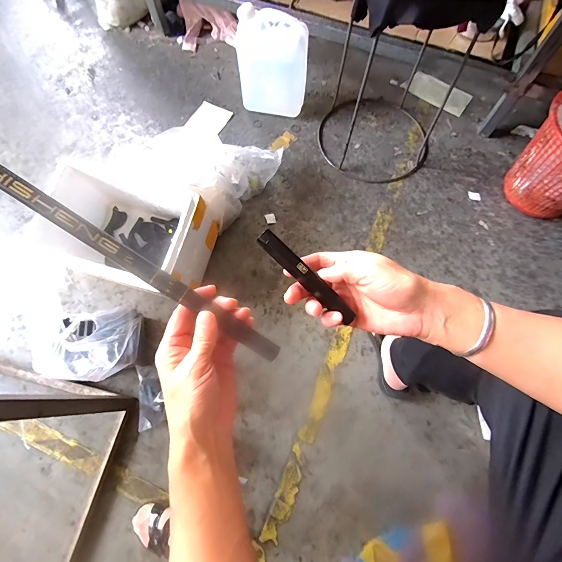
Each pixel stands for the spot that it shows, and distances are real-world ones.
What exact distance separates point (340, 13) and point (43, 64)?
1.018 m

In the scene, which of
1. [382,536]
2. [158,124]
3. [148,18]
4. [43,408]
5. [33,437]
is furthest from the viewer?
[148,18]

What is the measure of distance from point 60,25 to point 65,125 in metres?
0.459

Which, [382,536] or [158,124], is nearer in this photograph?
[382,536]

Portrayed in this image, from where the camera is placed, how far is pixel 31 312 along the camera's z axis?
2.649 ft

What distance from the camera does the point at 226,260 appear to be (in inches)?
34.21

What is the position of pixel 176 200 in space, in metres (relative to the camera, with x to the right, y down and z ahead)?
(-0.259, -0.199, 0.779)

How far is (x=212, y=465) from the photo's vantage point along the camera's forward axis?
267 mm

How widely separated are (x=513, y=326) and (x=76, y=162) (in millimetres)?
857

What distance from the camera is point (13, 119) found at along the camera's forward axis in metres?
1.012

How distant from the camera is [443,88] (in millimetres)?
1080

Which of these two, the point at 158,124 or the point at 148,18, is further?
the point at 148,18

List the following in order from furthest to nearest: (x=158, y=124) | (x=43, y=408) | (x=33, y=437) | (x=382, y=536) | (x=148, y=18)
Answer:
(x=148, y=18), (x=158, y=124), (x=33, y=437), (x=382, y=536), (x=43, y=408)

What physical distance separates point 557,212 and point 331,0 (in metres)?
0.931

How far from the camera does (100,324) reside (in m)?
0.673

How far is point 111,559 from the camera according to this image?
0.639 m

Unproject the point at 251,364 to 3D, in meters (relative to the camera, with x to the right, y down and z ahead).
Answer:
(-0.071, 0.201, 0.754)

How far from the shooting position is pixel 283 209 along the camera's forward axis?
36.33 inches

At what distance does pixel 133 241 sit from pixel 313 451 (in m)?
0.678

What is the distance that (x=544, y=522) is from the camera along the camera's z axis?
33.8cm

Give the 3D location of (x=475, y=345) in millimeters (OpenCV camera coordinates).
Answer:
(179, 59, 290)

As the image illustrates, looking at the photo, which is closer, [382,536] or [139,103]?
[382,536]

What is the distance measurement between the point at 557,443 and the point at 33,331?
1014 millimetres
